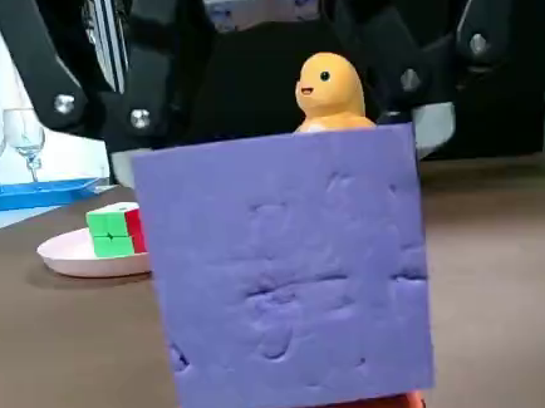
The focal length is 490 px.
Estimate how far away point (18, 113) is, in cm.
109.0
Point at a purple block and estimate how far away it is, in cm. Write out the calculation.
Pixel: (286, 239)
Edges: (271, 137), (303, 406)
Apparent size = √((303 - 271)² + (406 - 137)²) = 271 px
Physical size ≈ 5.6 cm
Depth = focal length · physical size / apparent size = 490 · 5.6 / 271 = 10.1 cm
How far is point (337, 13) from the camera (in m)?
0.153
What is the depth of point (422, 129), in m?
0.144
